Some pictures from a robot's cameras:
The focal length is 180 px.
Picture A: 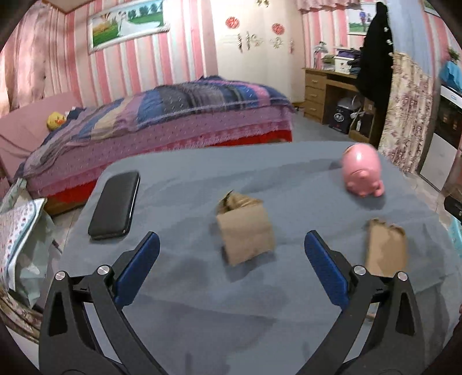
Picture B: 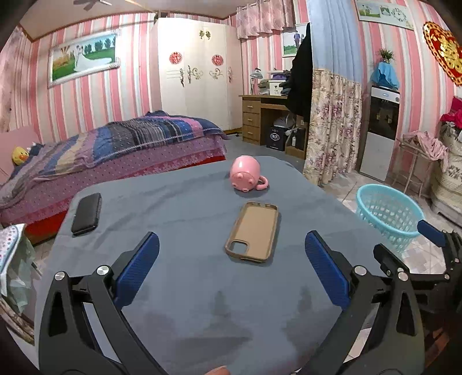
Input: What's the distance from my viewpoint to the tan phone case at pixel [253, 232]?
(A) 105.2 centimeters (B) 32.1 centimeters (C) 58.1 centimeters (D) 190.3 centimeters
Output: B
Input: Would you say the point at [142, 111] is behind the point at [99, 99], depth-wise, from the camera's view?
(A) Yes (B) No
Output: A
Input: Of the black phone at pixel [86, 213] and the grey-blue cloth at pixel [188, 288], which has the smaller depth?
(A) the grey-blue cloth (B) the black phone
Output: A
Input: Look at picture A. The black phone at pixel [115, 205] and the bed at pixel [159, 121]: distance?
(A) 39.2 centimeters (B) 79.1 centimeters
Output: B
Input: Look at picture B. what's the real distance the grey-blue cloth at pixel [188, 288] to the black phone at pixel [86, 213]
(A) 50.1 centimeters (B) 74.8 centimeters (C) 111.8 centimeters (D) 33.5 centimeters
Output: D
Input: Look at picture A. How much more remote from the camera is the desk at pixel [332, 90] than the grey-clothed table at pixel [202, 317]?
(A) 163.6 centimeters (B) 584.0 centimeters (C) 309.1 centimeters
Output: A
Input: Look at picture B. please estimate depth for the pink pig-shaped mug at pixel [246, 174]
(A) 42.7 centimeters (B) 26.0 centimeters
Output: A
